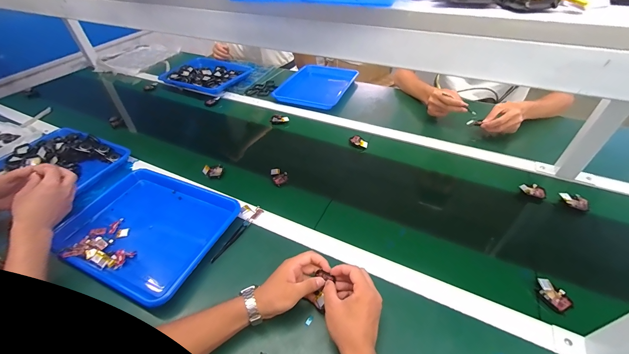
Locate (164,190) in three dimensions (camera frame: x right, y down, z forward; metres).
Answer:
(-0.364, 0.033, 0.667)

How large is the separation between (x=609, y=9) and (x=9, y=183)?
0.934 meters

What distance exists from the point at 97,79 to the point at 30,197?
3.363 feet

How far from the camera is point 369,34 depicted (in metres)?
0.293

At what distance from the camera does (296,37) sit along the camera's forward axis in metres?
0.332

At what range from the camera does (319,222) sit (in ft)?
1.972

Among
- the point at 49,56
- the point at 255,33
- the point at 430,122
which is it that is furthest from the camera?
the point at 49,56

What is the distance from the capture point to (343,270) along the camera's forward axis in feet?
1.386

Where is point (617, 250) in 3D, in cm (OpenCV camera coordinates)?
(60.5, 14.7, 55.0)

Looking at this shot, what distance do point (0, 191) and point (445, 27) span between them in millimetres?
832

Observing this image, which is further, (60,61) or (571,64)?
(60,61)

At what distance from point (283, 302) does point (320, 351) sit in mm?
95

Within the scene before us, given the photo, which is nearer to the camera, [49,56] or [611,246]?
[611,246]

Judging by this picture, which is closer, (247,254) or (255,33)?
(255,33)

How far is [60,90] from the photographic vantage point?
4.033 feet

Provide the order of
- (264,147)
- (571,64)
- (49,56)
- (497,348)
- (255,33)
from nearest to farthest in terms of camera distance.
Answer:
(571,64)
(255,33)
(497,348)
(264,147)
(49,56)

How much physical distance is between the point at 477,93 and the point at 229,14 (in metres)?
0.977

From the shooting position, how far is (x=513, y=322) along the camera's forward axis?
0.435 metres

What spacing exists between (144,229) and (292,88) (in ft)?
2.263

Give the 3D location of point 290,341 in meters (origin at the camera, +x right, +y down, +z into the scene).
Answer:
(-0.038, 0.259, 0.434)

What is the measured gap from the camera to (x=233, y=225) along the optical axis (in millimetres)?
581

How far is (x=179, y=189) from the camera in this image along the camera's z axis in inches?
25.76

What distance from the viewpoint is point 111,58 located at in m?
1.306
